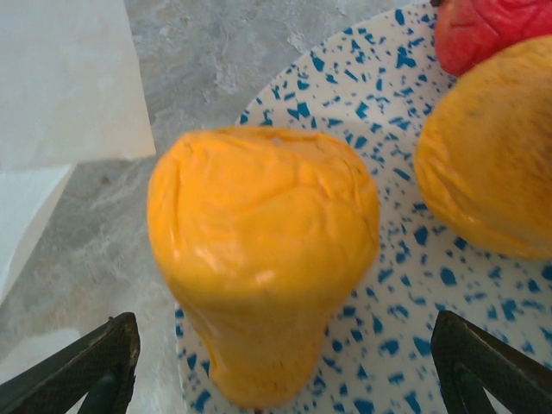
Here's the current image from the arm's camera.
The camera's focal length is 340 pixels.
Input: Under the convention that brightness falls off with distance from the lens in a depth image, which object shows up more dimly, the orange fruit near (259,267) or the red fruit near (492,30)?
Output: The red fruit.
Input: If you nudge a selection box from the orange fruit near (259,267) to the red fruit near (492,30) on this image using arrow keys, do you press left or right?
Output: Right.
Input: Tallying items from right to left across the image, does the orange fruit near (259,267) get tallied before the red fruit near (492,30)?
Output: No.
Input: If objects in the photo were listed from top to bottom, which of the orange fruit near (259,267) or the red fruit near (492,30) would come earlier?
Output: The red fruit.
Input: A shout from the camera bounces off each object. Which of the red fruit near (492,30) or the orange fruit near (259,267) sends its echo back quicker?
Output: The orange fruit.
